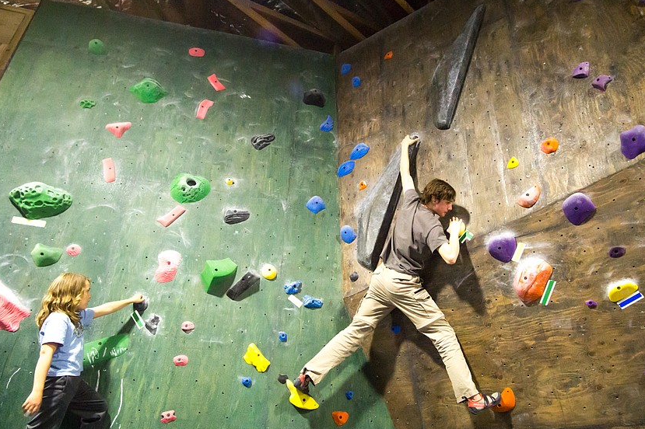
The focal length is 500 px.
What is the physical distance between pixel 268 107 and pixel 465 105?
1583 mm

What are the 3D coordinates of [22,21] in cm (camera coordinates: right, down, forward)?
(-235, -152, 421)

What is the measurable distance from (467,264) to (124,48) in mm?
3054

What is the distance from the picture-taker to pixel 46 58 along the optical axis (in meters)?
3.85

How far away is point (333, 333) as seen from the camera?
3375mm

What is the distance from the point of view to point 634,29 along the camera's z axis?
266 centimetres

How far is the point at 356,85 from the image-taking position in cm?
420

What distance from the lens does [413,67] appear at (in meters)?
3.81

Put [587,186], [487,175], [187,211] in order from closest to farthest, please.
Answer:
[587,186], [487,175], [187,211]

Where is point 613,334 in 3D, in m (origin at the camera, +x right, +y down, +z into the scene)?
(1.40, 0.58, 2.31)

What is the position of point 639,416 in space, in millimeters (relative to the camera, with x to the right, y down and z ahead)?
(1455, 929, 2180)

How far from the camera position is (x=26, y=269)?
123 inches

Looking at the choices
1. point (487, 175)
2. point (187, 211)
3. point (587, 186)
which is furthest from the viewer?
point (187, 211)

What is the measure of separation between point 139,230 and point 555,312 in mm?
2568

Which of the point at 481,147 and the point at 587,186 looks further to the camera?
the point at 481,147

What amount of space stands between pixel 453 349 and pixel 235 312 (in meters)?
1.40

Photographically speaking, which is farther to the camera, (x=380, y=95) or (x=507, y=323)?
(x=380, y=95)

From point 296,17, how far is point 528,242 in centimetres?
297

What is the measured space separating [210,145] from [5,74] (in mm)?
1436

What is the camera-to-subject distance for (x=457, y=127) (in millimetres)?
3274

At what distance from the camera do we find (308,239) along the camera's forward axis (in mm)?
3647

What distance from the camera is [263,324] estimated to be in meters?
3.29

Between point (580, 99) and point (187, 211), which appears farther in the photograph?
point (187, 211)
